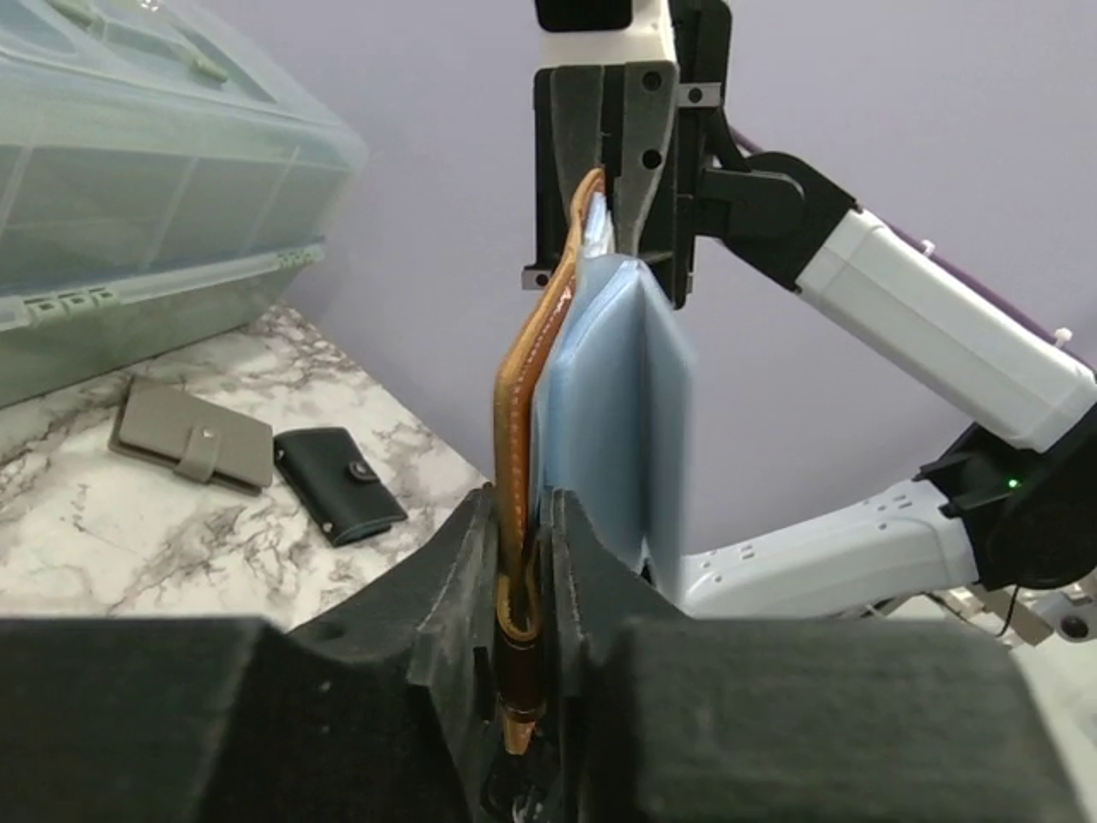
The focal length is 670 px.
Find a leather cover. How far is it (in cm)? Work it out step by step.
Pixel: (321, 463)
Edges: (298, 431), (373, 535)
Size in pixels = √((373 − 298)² + (535 − 431)²) = 128 px
Real size ≈ 10.7 cm
Distance from the camera = focal length × real size ÷ size in pixels = 670 × 10.7 ÷ 128 = 56.0 cm
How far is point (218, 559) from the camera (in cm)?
43.3
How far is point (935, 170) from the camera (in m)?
0.63
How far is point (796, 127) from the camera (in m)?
0.64
